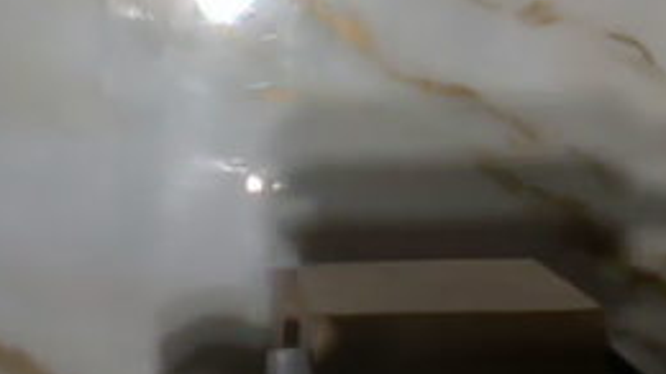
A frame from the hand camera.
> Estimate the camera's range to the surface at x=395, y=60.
32.9 cm
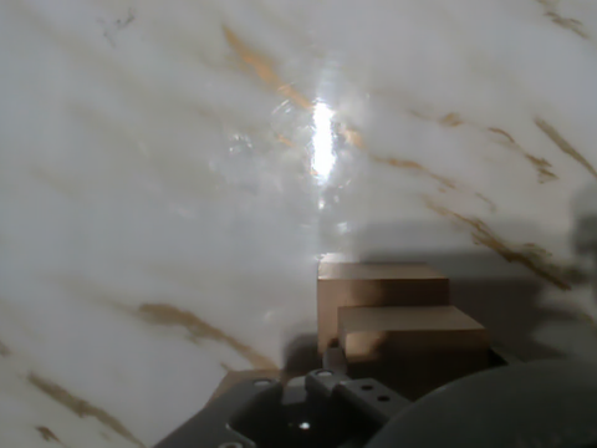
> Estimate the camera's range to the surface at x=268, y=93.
30.4 cm
